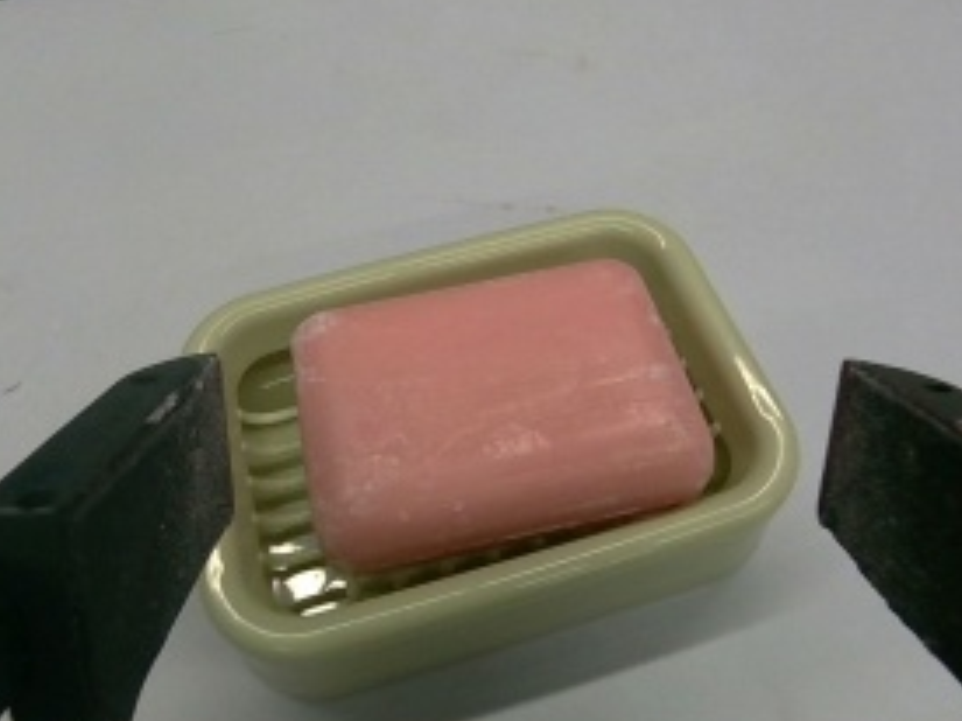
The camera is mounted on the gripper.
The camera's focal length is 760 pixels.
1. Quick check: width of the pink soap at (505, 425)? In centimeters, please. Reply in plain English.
The pink soap at (505, 425) is roughly 5.2 cm across.
